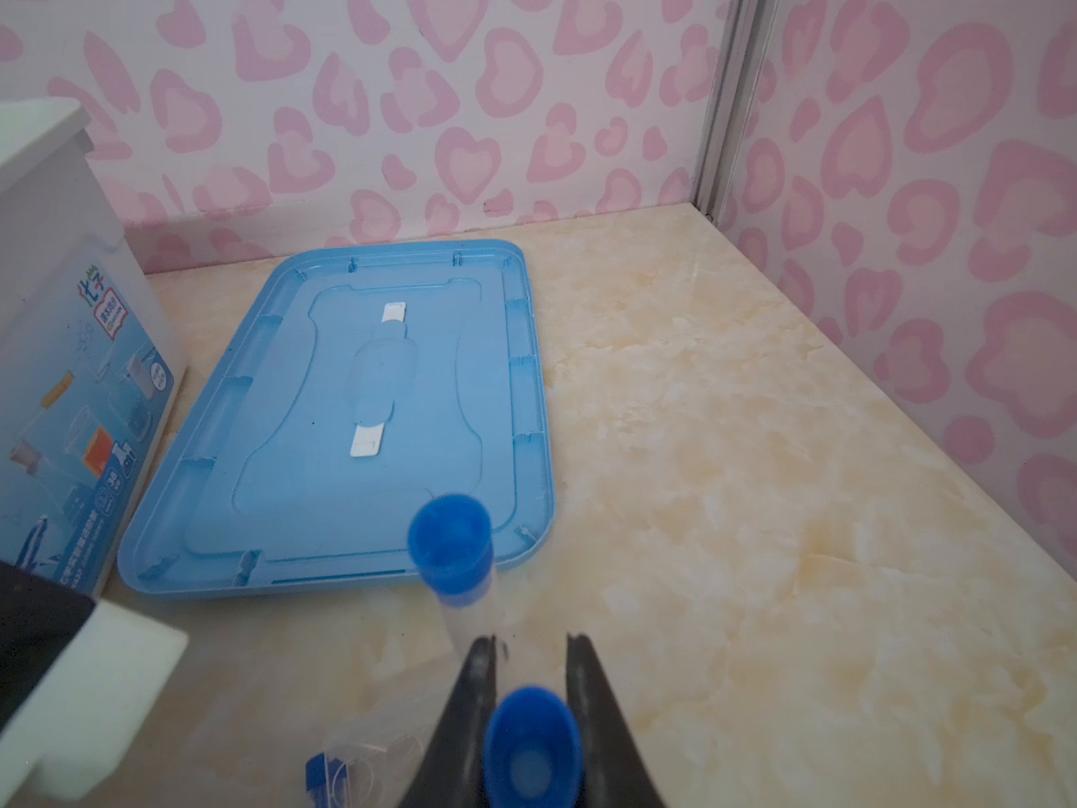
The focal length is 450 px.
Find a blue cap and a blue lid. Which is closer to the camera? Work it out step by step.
Blue cap: pixel (534, 764), depth ≈ 6.9 cm
Blue lid: pixel (372, 399), depth ≈ 33.3 cm
Compare the depths: 6.9 < 33.3
Answer: blue cap
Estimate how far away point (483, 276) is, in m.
0.44
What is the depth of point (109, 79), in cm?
40.1
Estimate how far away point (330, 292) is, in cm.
42.9
